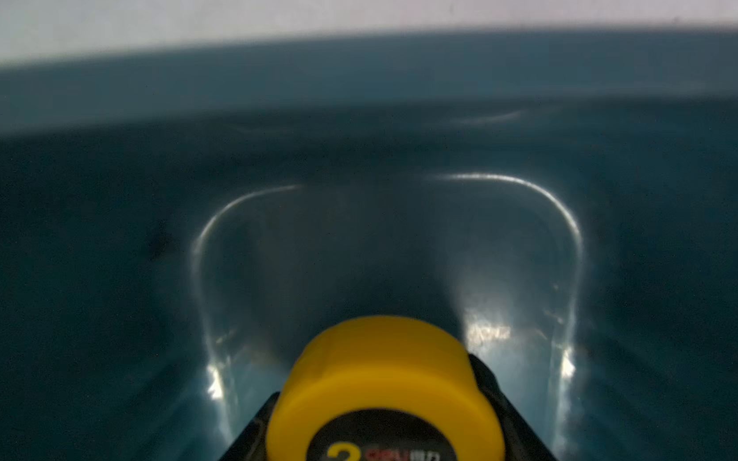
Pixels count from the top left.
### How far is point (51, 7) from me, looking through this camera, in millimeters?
The camera is 80 millimeters from point (51, 7).

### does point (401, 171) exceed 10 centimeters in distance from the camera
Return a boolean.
False

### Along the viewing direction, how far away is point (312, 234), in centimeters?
It's about 9.2 centimeters away.

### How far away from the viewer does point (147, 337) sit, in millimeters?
The camera is 94 millimeters from point (147, 337).

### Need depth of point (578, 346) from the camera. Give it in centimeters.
Looks like 10.2 centimeters.

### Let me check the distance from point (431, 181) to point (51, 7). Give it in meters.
The distance is about 0.109 meters.

